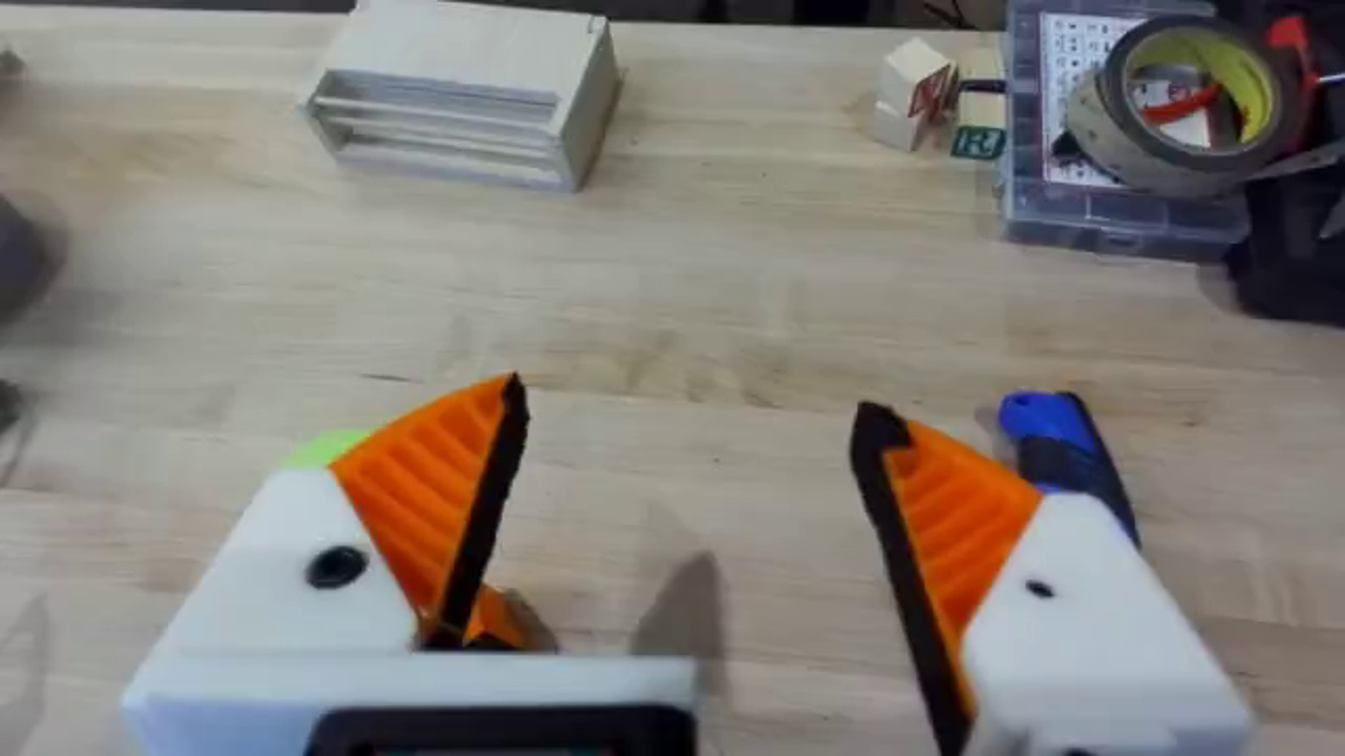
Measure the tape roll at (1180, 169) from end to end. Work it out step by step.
True span ≈ 11.2 cm
Edges: (1121, 179), (1255, 37)
Span in pixels = √((1255 − 1121)² + (179 − 37)²) = 195 px
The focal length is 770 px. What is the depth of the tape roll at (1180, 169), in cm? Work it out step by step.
Distance = focal length × true span ÷ span in pixels = 770 × 11.2 ÷ 195 = 44.2 cm
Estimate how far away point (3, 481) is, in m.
0.448
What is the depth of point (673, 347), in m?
0.458
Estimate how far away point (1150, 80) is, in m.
0.476
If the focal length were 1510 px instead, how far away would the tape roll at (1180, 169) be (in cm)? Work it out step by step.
Distance = focal length × true span ÷ span in pixels = 1510 × 11.2 ÷ 195 = 86.7 cm
